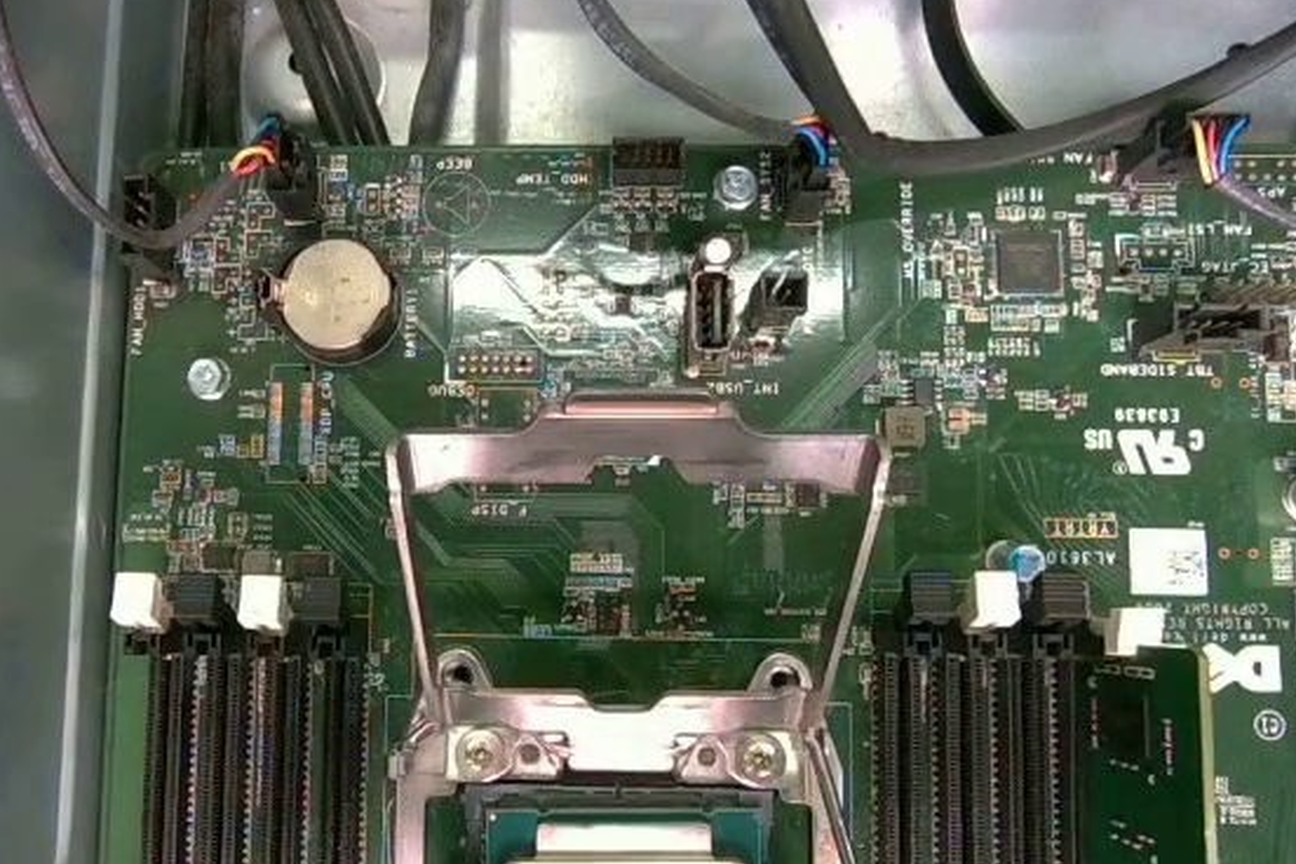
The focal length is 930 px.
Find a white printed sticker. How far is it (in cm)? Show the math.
Position in the image: (1168, 564)
Opposite edges: (1130, 562), (1207, 562)
Size in pixels = 1207 - 1130 = 77 px
Physical size ~ 1.3 cm
Distance = focal length * physical size / size in pixels = 930 * 1.3 / 77 = 15.7 cm
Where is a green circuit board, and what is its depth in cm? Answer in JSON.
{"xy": [628, 538], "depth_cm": 16.3}
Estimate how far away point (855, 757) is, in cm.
15.7
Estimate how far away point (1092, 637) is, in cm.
14.9
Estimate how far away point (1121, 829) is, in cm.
14.1
